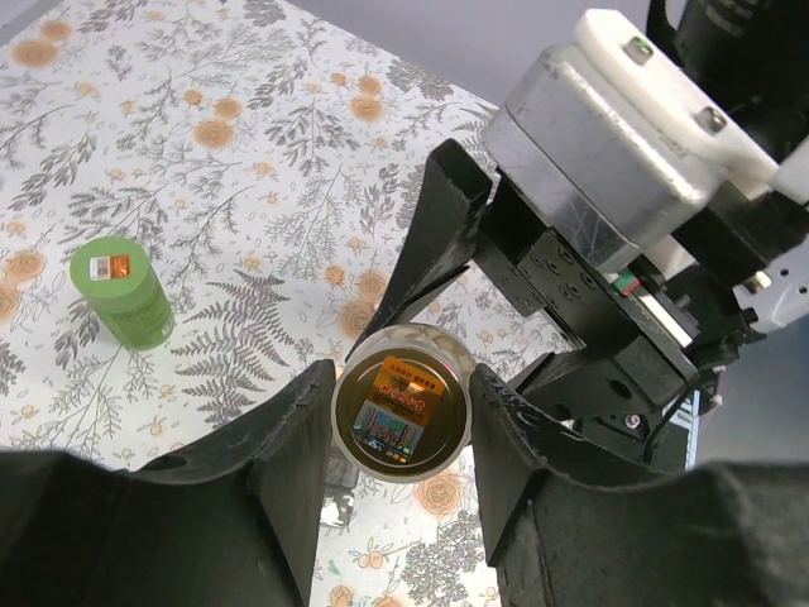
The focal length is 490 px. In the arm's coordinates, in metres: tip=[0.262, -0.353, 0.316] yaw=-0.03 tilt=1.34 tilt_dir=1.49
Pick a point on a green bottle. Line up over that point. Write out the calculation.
Green bottle: at (114, 275)
Going straight down, the gripper lands at: (400, 371)
Gap right in the picture ≈ -0.159 m
Gap up in the picture ≈ 0.120 m
Picture right, in the arm's axes = (cos(yaw), sin(yaw)) = (cos(-0.03), sin(-0.03)) = (1.000, -0.030)
Picture up, in the arm's axes = (-sin(yaw), cos(yaw)) = (0.030, 1.000)
Move = gap right * picture right + gap up * picture up = -0.159 * (1.000, -0.030) + 0.120 * (0.030, 1.000) = (-0.155, 0.125) m
Goal = tip + move = (0.262, -0.353) + (-0.155, 0.125) = (0.107, -0.228) m
Distance to move = sqrt((-0.155)^2 + 0.125^2) = 0.199 m
Lined up already (within 0.02 m)? 0.199 >= 0.02, so no
